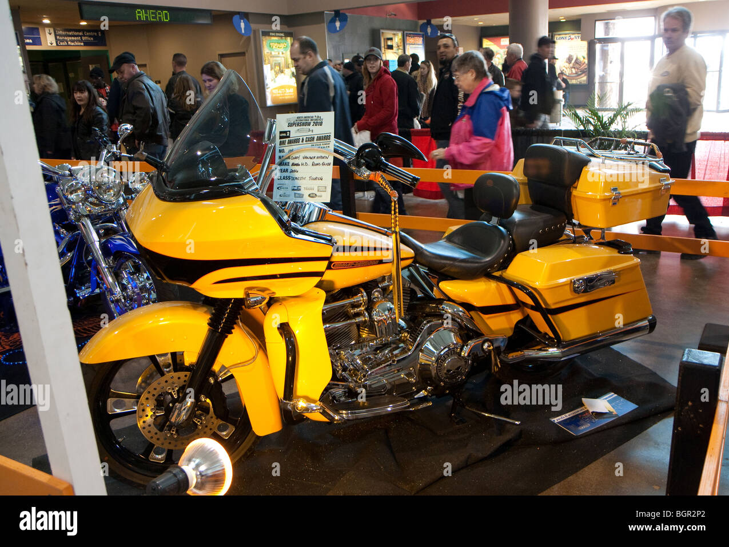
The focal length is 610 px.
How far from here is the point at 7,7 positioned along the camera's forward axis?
96 cm

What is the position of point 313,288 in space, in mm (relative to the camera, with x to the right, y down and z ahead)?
(-210, 60, 2513)

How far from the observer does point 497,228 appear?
3.04 m

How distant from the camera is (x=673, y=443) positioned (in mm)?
1532

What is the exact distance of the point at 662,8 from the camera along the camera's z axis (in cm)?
1653

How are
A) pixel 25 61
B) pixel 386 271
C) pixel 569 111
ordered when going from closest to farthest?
pixel 386 271, pixel 569 111, pixel 25 61

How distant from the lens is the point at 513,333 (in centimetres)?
317

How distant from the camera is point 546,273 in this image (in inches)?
115

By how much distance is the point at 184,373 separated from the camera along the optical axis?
8.16 ft

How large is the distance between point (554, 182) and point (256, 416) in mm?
1955

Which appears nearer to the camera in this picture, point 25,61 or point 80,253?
point 80,253

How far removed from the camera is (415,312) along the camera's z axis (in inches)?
113

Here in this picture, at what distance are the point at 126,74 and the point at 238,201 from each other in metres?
5.24

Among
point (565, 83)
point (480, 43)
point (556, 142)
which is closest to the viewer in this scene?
point (556, 142)

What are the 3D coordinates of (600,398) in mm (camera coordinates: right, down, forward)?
(1243, 658, 3211)

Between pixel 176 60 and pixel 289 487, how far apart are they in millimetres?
6441

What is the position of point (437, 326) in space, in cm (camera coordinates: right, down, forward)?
(33, 25, 281)

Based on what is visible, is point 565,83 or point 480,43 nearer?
point 565,83

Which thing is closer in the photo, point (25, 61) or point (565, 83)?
point (25, 61)

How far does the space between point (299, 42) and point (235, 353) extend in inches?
128

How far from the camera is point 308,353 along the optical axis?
7.97 feet

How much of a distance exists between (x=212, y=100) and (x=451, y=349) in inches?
58.5

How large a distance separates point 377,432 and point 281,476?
0.54 meters
